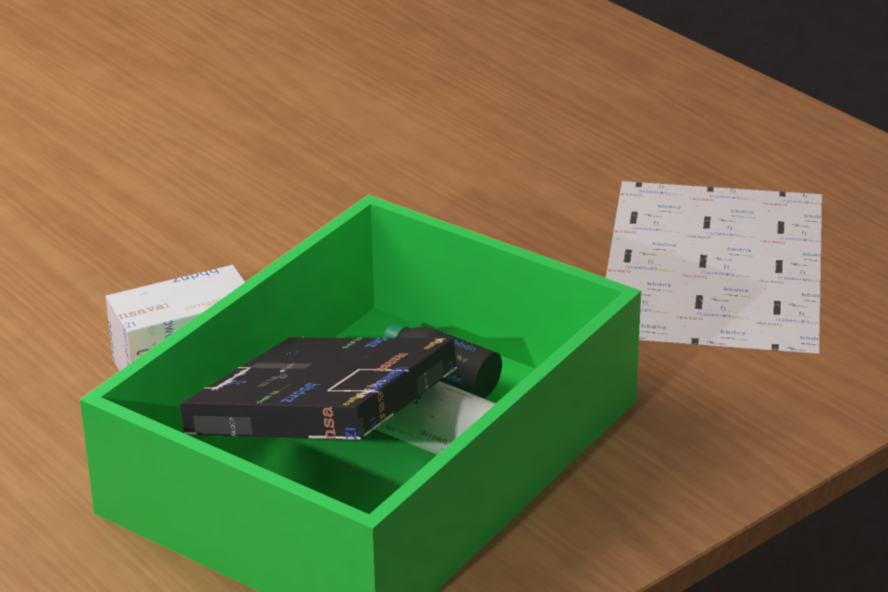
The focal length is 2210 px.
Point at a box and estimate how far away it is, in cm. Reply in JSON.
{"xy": [319, 388], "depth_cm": 181.4}
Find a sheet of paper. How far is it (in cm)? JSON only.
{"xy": [721, 265], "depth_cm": 220.9}
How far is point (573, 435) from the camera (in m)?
1.926
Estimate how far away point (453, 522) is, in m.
1.787
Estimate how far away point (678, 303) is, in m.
2.150
